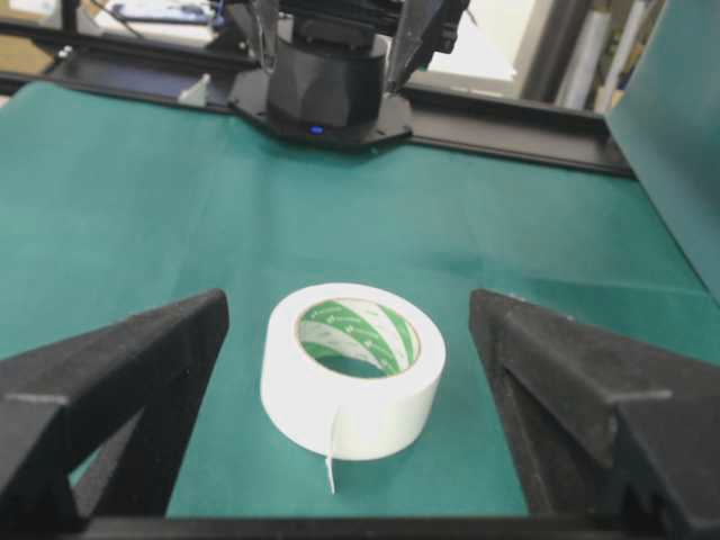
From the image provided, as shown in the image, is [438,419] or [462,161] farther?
[462,161]

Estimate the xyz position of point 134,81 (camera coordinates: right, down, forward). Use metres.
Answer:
(-0.246, -0.222, 0.813)

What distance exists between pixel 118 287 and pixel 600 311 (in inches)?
14.73

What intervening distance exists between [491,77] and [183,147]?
60.6cm

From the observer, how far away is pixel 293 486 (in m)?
0.398

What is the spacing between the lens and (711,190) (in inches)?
27.25

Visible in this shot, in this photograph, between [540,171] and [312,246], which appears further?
[540,171]

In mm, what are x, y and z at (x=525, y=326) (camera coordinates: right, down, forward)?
(28, 8, 122)

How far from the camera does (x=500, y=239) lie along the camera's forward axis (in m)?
0.663

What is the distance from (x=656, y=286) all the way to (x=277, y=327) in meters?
0.378

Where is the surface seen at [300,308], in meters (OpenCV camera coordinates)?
(-0.033, 0.017, 0.448)

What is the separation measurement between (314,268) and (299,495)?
21.9 cm

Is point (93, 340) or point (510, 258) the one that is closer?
point (93, 340)

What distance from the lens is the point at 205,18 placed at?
1142mm

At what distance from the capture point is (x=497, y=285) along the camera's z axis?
1.962 ft

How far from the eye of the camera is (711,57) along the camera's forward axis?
0.730 m

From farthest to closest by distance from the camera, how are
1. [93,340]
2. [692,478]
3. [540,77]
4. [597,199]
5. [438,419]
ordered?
1. [540,77]
2. [597,199]
3. [438,419]
4. [93,340]
5. [692,478]

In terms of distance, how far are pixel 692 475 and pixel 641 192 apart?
0.790m

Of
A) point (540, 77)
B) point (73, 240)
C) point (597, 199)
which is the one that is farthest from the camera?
point (540, 77)

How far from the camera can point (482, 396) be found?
48.4 centimetres

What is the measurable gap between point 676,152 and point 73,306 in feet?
1.995

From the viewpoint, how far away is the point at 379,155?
76.5cm

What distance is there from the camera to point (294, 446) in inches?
16.59
